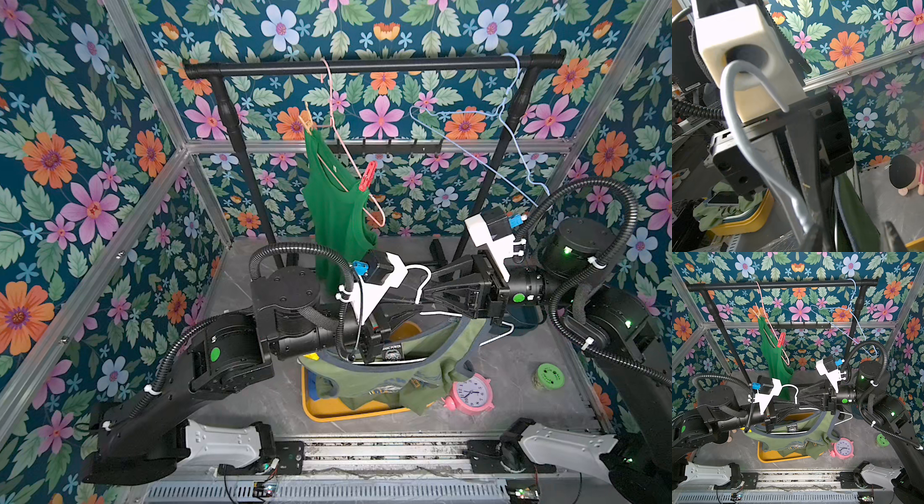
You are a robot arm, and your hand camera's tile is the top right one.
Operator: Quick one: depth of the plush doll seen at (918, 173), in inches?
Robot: Roughly 24.7 inches from the viewpoint.
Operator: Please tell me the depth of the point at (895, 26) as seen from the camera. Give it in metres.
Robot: That's 0.603 metres.
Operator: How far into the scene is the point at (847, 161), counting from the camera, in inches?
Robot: Its depth is about 7.6 inches.
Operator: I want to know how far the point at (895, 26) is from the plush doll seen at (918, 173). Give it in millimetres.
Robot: Roughly 450 millimetres.
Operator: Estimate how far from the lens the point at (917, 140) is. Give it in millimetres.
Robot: Close to 811 millimetres.
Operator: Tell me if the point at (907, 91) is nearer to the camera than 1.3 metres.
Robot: yes
